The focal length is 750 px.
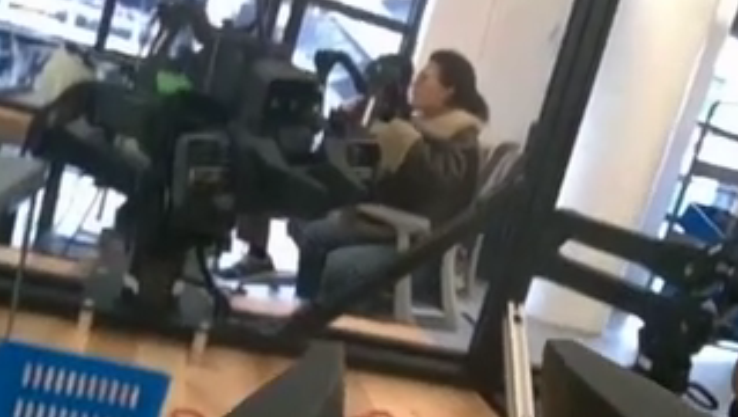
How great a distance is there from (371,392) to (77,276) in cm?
32.6

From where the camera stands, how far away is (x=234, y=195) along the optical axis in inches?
23.06

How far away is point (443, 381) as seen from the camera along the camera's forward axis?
2.673 ft

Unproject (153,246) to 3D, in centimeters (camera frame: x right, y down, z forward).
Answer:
(-20.4, 3.7, 71.6)

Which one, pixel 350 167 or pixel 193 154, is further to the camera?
pixel 350 167

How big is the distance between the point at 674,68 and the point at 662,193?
2.297ft

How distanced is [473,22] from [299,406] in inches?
159.07

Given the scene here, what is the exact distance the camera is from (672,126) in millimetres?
4165

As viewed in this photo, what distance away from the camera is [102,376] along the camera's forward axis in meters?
0.503

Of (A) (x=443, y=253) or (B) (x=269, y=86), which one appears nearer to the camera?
(B) (x=269, y=86)

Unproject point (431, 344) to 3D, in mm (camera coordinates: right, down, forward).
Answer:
(73, 159, 873)

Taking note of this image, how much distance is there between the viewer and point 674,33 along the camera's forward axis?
4.108 m

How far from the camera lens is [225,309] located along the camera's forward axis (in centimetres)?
77.4

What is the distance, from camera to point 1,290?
2.308 feet

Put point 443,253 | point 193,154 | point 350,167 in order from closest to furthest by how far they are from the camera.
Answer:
point 193,154 < point 350,167 < point 443,253

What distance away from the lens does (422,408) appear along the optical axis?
0.731m

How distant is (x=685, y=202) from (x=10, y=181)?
14.514ft

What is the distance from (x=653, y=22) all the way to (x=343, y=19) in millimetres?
1696

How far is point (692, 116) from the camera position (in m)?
4.316

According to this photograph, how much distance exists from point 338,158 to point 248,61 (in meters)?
0.118

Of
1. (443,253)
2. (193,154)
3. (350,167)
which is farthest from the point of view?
(443,253)

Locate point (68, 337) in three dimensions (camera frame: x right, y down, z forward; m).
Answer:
(-0.270, 0.116, 0.673)

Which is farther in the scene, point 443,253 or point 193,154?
point 443,253
